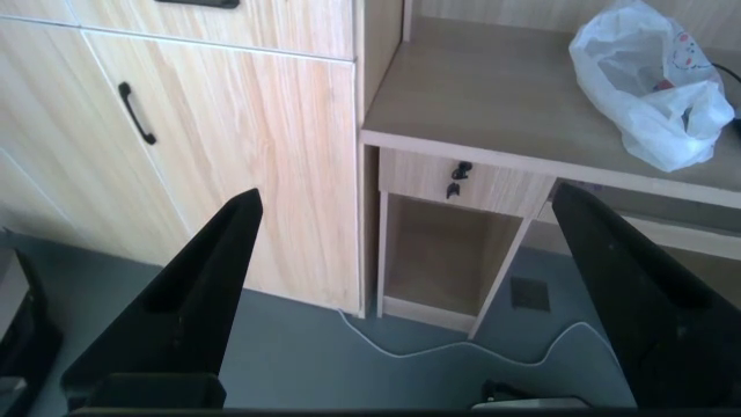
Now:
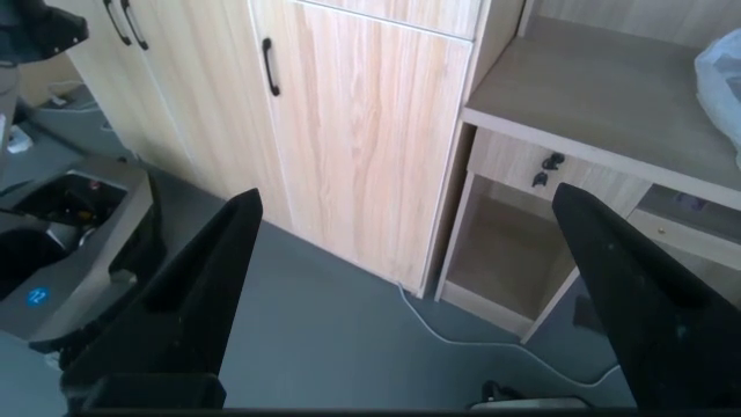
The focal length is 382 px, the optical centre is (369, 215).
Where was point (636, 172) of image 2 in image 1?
[539, 169]
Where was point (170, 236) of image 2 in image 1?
[64, 319]
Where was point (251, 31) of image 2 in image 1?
[102, 77]
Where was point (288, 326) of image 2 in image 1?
[227, 384]
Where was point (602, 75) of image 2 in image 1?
[491, 72]
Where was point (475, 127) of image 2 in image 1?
[377, 148]
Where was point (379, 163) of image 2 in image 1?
[286, 198]
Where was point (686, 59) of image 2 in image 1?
[561, 45]
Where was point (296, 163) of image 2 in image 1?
[197, 211]
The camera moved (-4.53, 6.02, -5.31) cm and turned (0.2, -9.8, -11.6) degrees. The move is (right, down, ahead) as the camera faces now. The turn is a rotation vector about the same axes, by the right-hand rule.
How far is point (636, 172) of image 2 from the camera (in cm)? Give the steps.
Match in image 1: (539, 169)
Lens distortion: small
Without the rotation = (539, 169) rotated by (-0.2, 9.8, 11.6) degrees = (631, 211)
Disparity in y = 211 - 172 = 39 px
Pixels from centre = 211 - 215 = -4 px
Depth = (focal length × move down - pixels from centre × move ahead) / disparity = (382 × 6.02 - (-4) × (-5.31)) / 39 = (2299.64 - 21.24) / 39 = 2278.4 / 39 = 58.4 cm
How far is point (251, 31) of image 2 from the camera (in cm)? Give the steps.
Match in image 1: (102, 77)
Lens distortion: small
Without the rotation = (102, 77) rotated by (-0.2, 9.8, 11.6) degrees = (218, 51)
Disparity in x = 218 - 251 = -33 px
Pixels from centre = 218 - 369 = -151 px
Depth = (focal length × move right - pixels from centre × move ahead) / disparity = (382 × (-4.53) - (-151) × (-5.31)) / (-33) = (-1730.46 - 801.81) / (-33) = -2532.27 / (-33) = 76.7 cm
